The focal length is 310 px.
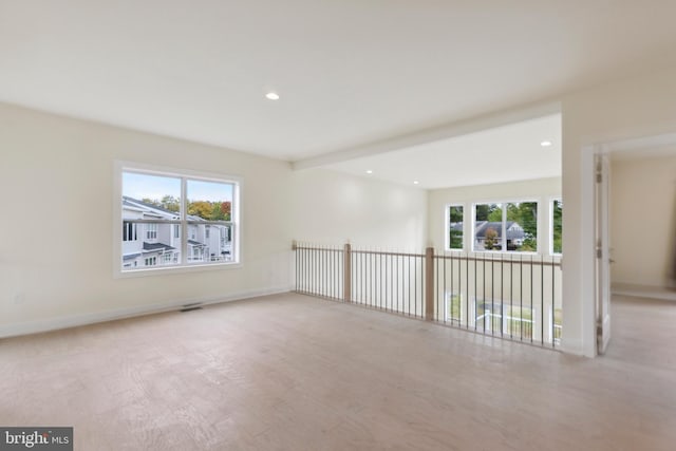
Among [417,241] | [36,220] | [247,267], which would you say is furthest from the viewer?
[417,241]

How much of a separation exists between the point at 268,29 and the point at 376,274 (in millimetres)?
6212

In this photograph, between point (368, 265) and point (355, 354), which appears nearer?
point (355, 354)

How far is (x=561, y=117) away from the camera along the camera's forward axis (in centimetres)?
330

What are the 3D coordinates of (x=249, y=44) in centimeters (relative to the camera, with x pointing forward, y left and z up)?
(243, 69, 141)

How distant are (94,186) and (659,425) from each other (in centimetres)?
602

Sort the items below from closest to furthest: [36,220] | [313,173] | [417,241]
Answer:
1. [36,220]
2. [313,173]
3. [417,241]

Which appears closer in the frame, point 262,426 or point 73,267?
point 262,426

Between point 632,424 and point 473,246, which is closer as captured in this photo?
point 632,424

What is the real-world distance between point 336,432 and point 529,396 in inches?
59.4

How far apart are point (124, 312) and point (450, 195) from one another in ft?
28.9

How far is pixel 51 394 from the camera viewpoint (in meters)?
2.36

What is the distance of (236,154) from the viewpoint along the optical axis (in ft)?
18.3

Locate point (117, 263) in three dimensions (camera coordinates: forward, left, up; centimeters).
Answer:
(434, 307, -53)

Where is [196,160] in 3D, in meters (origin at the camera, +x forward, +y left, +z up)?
(5.09, 2.31, 1.07)

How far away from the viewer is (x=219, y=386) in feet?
8.25

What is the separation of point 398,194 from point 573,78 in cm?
629

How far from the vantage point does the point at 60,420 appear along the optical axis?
80.8 inches

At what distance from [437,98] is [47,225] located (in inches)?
191

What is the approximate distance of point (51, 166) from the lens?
12.6 feet

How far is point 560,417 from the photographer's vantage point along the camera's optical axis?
209cm

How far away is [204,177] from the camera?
5199mm

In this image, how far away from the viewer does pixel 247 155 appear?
18.8 feet
